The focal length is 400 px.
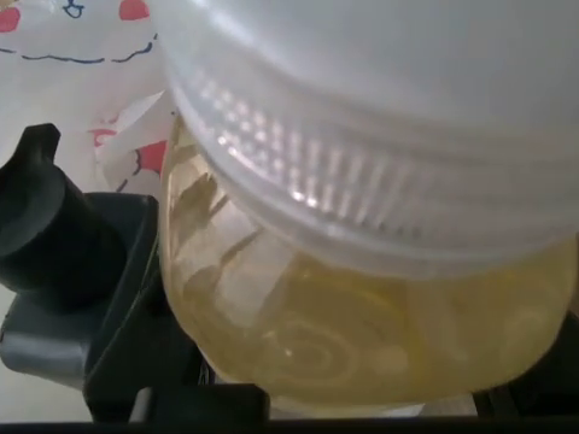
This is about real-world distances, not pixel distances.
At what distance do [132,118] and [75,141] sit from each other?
1.14 inches

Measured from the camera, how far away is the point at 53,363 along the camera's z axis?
0.119 meters

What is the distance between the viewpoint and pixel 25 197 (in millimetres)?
104

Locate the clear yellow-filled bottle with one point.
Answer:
(367, 315)

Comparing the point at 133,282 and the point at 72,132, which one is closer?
the point at 133,282

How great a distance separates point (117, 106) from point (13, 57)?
46 millimetres

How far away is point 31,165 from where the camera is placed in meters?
0.109

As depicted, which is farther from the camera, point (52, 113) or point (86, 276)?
point (52, 113)

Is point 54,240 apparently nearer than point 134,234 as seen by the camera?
Yes

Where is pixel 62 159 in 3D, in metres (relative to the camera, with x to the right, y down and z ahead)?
(-0.106, -0.027, 0.184)

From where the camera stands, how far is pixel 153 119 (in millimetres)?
208

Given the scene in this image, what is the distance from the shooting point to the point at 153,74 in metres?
0.180

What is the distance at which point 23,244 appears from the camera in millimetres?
100

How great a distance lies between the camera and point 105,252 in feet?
0.397

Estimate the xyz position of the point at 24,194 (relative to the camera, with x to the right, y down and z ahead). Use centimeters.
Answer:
(-7.0, -0.6, 10.4)

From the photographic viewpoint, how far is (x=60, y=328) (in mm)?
119

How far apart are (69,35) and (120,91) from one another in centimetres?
3.3
